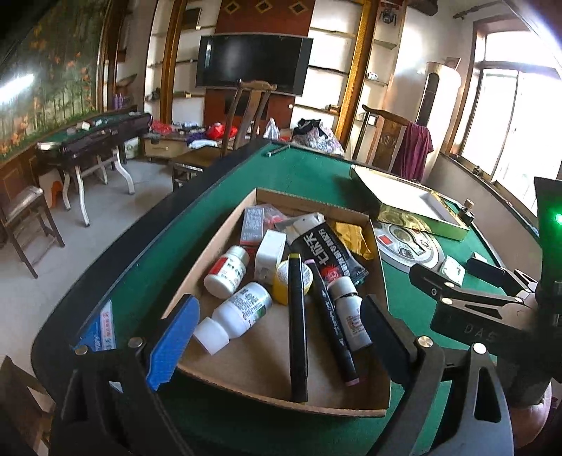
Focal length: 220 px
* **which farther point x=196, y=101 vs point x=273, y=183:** point x=196, y=101
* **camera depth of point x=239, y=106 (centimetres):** 208.9
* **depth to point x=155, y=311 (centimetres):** 19.4
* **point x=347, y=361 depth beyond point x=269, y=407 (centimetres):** 2.8
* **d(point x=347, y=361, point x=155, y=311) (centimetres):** 20.2
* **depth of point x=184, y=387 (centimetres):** 14.3
